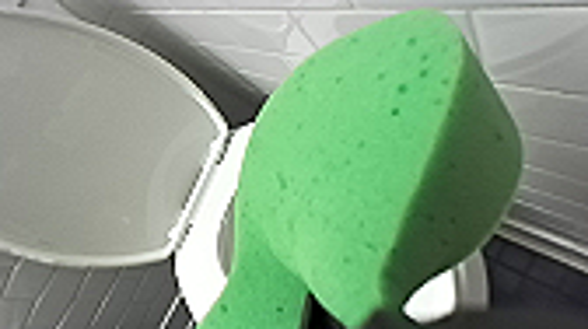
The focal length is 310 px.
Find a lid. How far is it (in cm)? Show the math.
Location: (113, 131)
Edge pixels: (113, 36), (113, 264)
Span in pixels = 264 - 36 = 228 px
Real span ≈ 36.6 cm
Depth = focal length × real span / span in pixels = 310 × 36.6 / 228 = 49.8 cm
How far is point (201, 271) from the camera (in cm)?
48.7
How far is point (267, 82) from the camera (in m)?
0.606
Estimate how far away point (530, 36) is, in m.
0.231
